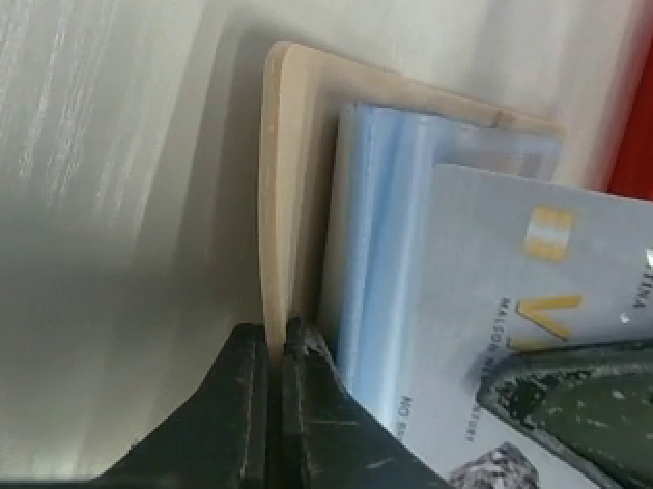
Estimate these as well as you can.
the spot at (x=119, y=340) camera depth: 13.3 cm
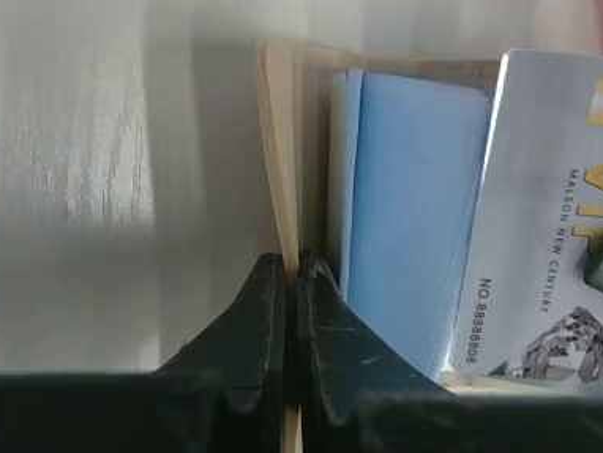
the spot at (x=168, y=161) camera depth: 14.0 cm
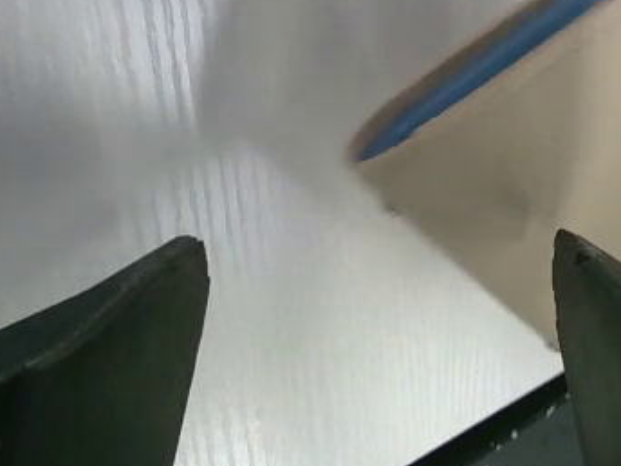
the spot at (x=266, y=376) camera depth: 20.3 cm
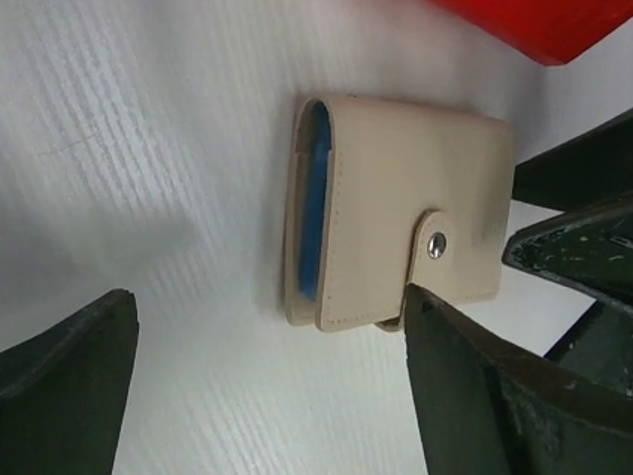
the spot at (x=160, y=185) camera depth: 16.1 cm
